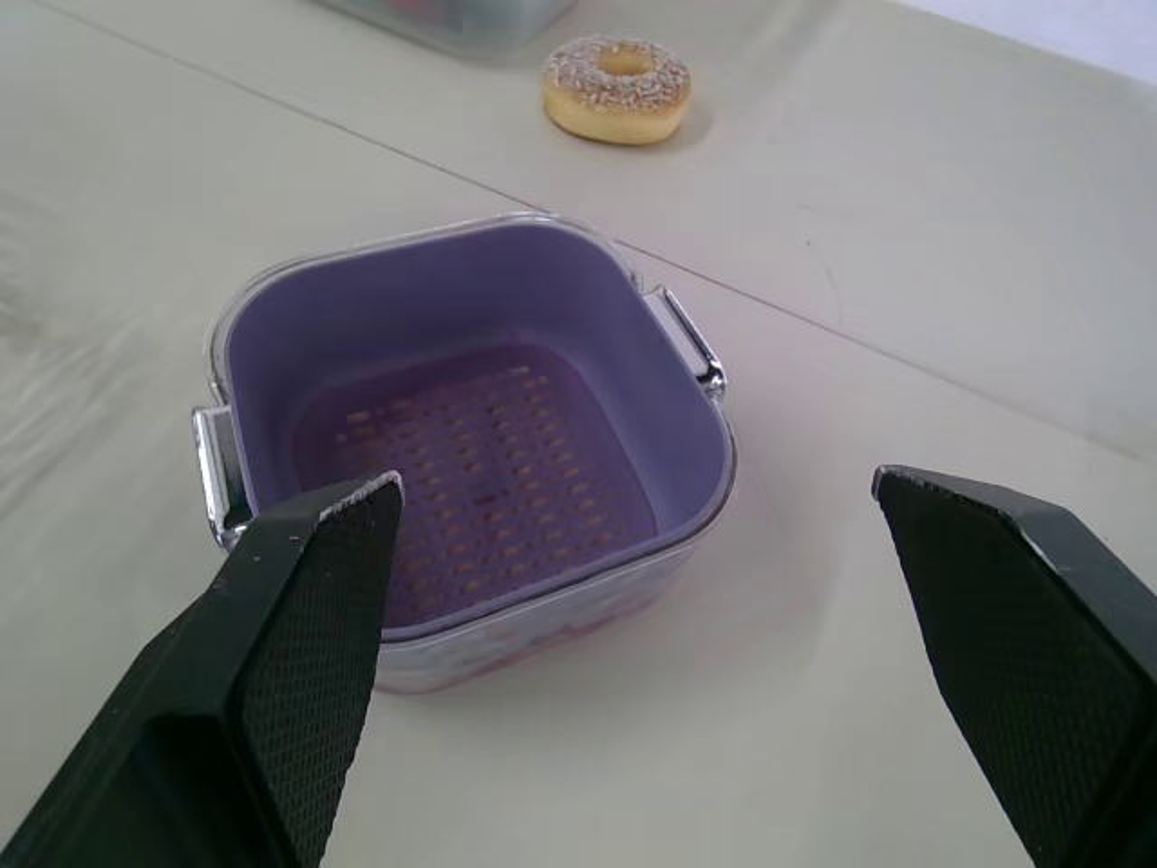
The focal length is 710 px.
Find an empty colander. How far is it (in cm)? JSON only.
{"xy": [487, 344], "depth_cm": 30.2}
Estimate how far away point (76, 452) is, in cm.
28.4
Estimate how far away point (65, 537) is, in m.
0.263
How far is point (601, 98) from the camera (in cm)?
41.6
